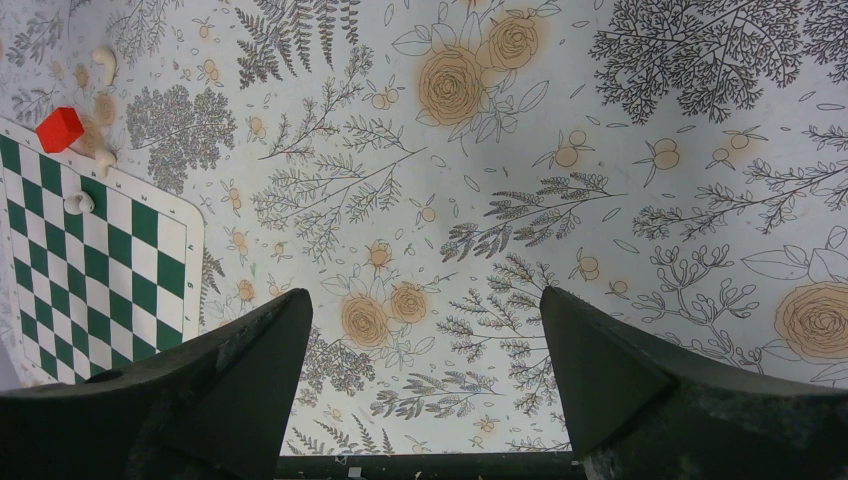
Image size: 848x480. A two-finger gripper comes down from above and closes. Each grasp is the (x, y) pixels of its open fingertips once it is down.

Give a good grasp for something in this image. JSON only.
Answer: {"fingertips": [[77, 181], [89, 222]]}

